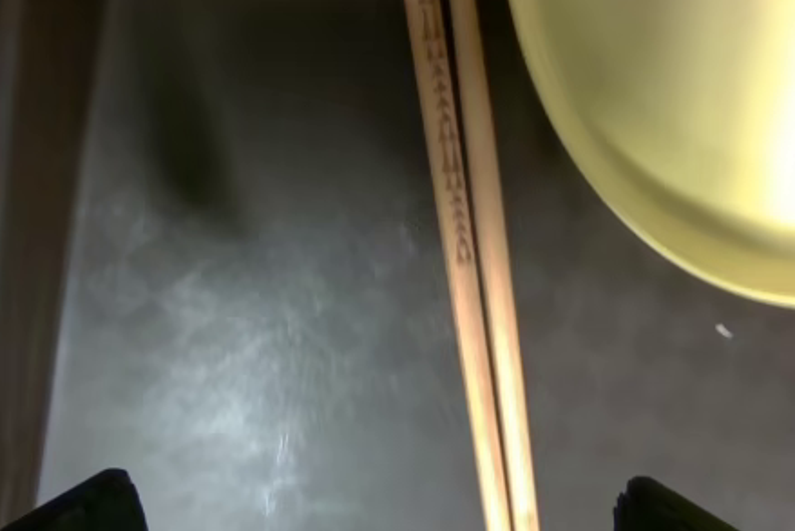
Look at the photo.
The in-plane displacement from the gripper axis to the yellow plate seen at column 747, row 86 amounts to 3.6 inches right and 2.2 inches up.
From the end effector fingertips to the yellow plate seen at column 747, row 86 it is 5.2 inches.
